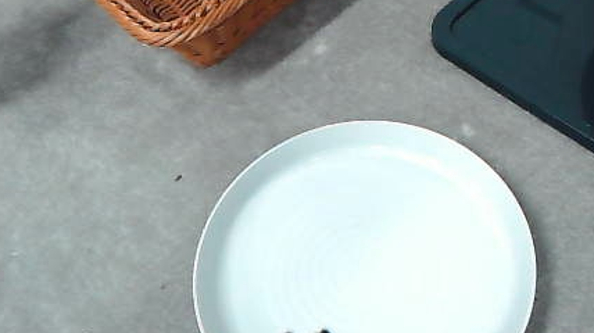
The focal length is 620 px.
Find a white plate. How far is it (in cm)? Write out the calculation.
Pixel: (374, 232)
Endpoints: (193, 280), (534, 268)
Span in the image = √((534 - 193)² + (280 - 268)²) = 341 px
Real span ≈ 18.5 cm
Distance from the camera = focal length × real span / span in the image = 620 × 18.5 / 341 = 33.6 cm
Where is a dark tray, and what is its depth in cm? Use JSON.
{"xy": [525, 29], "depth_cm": 41.6}
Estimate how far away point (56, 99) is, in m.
0.47
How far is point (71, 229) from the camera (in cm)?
41.0
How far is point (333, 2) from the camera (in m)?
0.47
